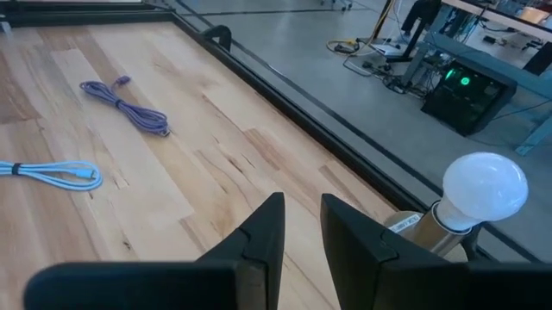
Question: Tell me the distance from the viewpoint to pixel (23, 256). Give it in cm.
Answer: Around 24.4 cm

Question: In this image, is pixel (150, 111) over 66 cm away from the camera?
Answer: No

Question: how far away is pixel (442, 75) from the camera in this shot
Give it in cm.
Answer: Around 234.7 cm

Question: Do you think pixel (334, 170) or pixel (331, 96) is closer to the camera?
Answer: Pixel (334, 170)

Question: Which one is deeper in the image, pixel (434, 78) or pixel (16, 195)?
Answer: Pixel (434, 78)

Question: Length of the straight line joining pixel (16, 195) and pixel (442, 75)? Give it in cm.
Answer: Around 272.9 cm

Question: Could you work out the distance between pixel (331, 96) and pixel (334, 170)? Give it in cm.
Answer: Around 207.7 cm

